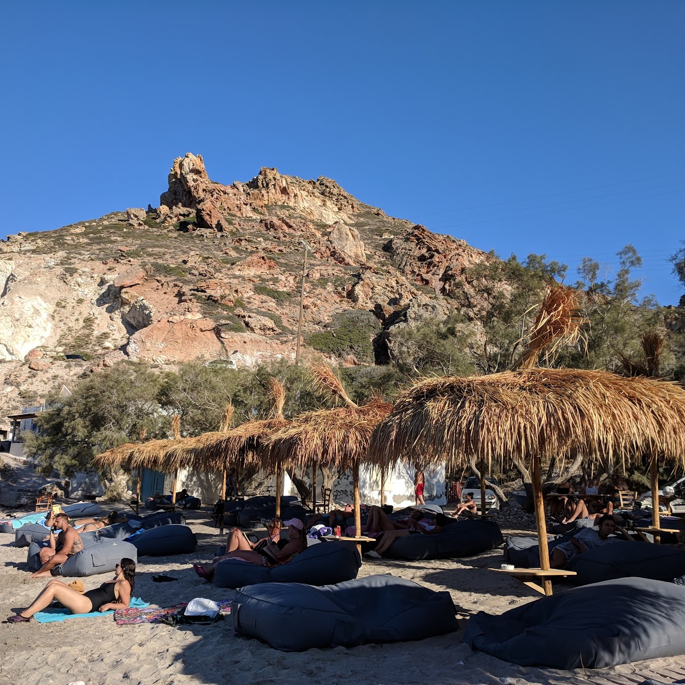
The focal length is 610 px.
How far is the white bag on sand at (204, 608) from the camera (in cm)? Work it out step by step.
Endpoints: (185, 607), (220, 609)
True span: about 33.7 cm
Apparent span = sqrt((220 - 185)^2 + (609 - 607)^2) = 35 px
Distance from the camera = focal length * true span / apparent span = 610 * 33.7 / 35 = 587.3 cm
